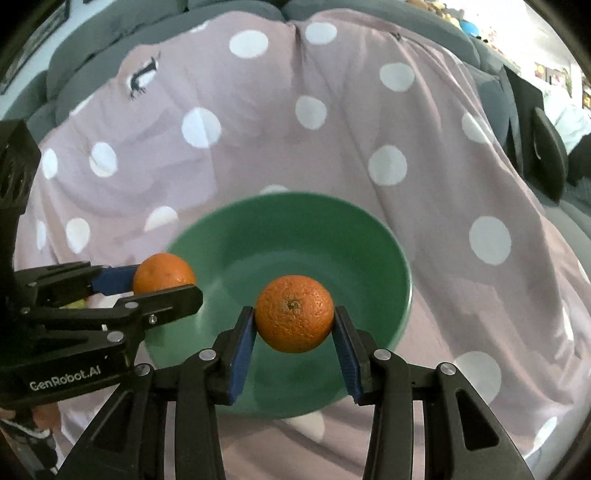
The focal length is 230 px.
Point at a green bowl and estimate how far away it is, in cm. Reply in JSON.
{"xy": [255, 240], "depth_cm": 25.6}
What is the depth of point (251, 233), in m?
0.251
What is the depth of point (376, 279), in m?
0.186
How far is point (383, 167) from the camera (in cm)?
31.7
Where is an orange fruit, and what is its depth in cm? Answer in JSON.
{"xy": [294, 309], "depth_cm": 10.2}
